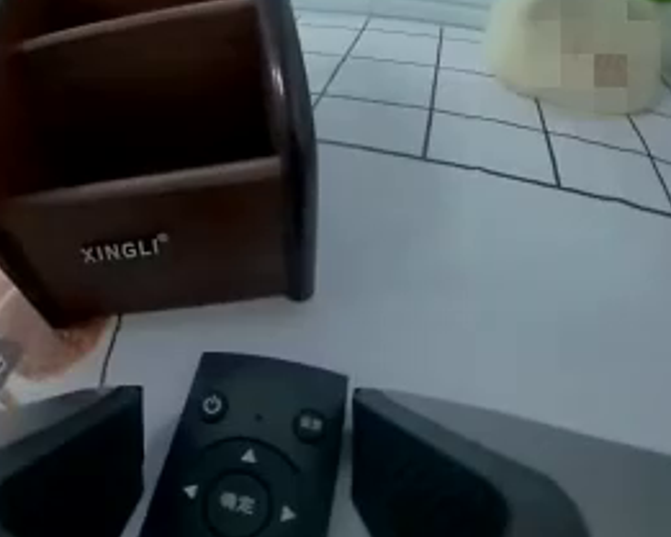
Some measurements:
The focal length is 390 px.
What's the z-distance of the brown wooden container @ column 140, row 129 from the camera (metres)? 0.120 m
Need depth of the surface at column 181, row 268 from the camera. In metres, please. 0.116 m
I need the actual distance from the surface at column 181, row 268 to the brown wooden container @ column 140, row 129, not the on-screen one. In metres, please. 0.054 m
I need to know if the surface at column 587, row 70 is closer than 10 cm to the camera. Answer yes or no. no
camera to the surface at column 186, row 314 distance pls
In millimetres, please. 134 mm
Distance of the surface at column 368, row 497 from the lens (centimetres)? 11.1 cm
